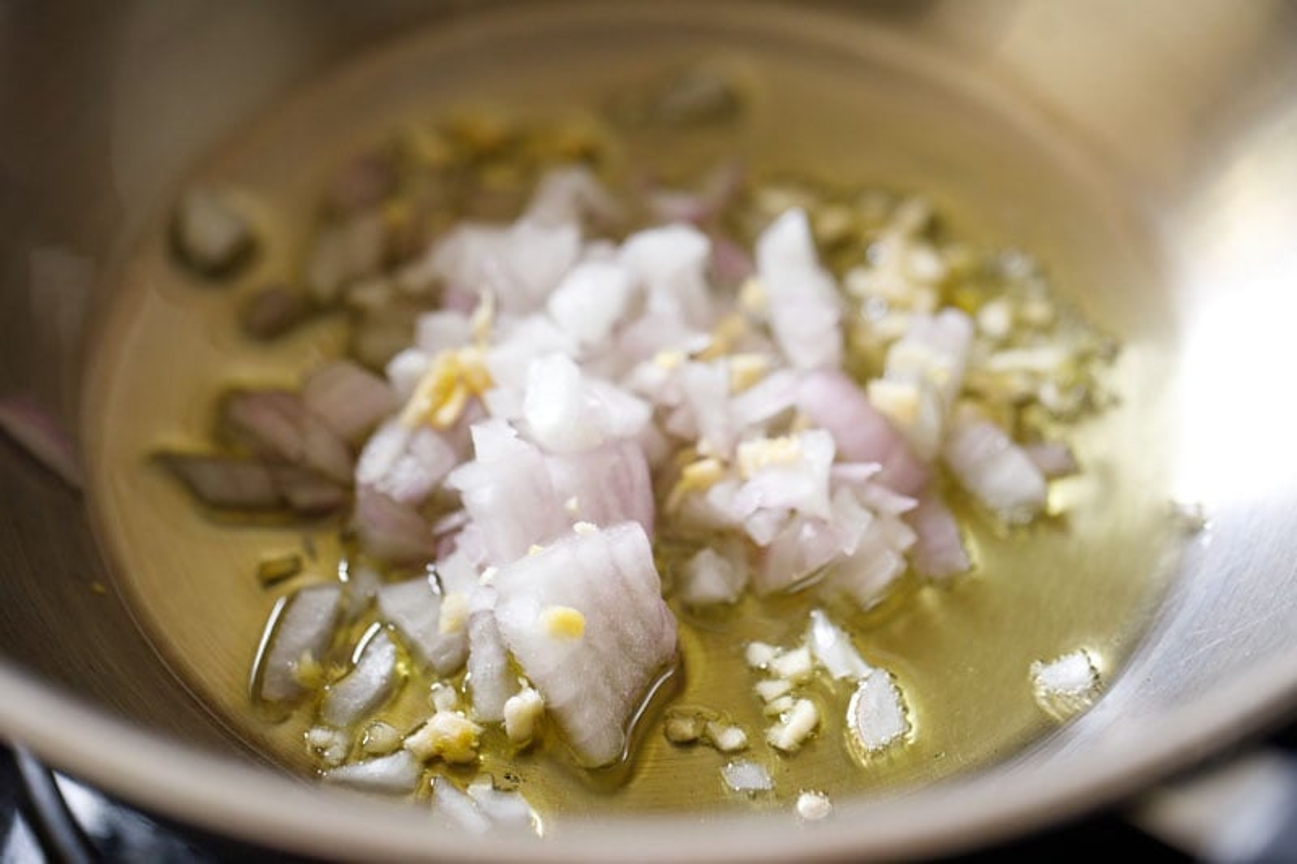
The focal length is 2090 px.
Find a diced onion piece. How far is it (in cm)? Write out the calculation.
Location: (607, 637)
Edge pixels: (581, 534), (600, 764)
Span in pixels = sqrt((600 - 581)^2 + (764 - 534)^2) = 231 px
Actual span ≈ 1.9 cm
Distance = focal length * actual span / span in pixels = 2090 * 1.9 / 231 = 17.2 cm
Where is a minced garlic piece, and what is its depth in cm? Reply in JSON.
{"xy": [448, 388], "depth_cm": 19.3}
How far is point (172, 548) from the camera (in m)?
0.19
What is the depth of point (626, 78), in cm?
23.7
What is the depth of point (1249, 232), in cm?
21.2
